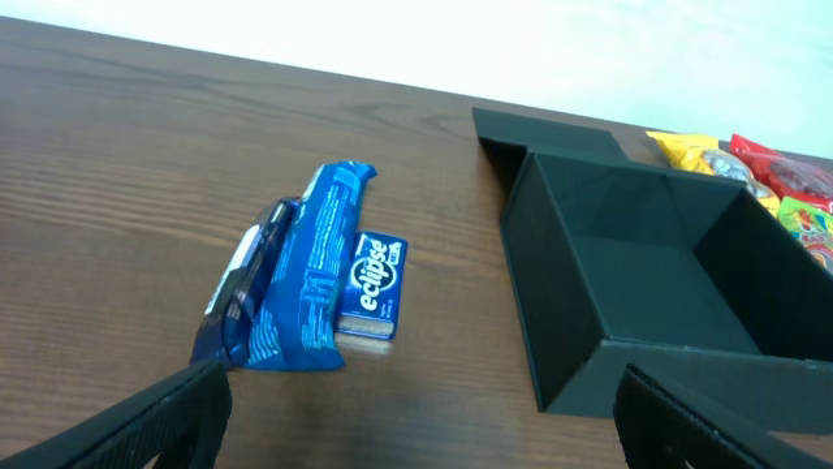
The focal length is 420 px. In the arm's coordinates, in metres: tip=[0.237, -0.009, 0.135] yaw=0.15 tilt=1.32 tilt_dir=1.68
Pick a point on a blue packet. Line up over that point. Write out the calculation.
Blue packet: pixel (293, 331)
Going straight down, the gripper lands: below the image
Gap right in the image ≈ -0.049 m
Gap up in the image ≈ 0.092 m
Image right, in the arm's axes = (cos(yaw), sin(yaw)) = (cos(0.15), sin(0.15)) = (0.989, 0.149)
Image up, in the arm's axes = (-sin(yaw), cos(yaw)) = (-0.149, 0.989)
Move = gap right · image right + gap up · image up = -0.049 · (0.989, 0.149) + 0.092 · (-0.149, 0.989) = (-0.062, 0.084) m
Target = tip + move = (0.237, -0.009) + (-0.062, 0.084) = (0.175, 0.075) m
Distance to move = √((-0.062)² + 0.084²) = 0.104 m
Already lined up (within 0.02 m)? 0.104 ≥ 0.02, so no
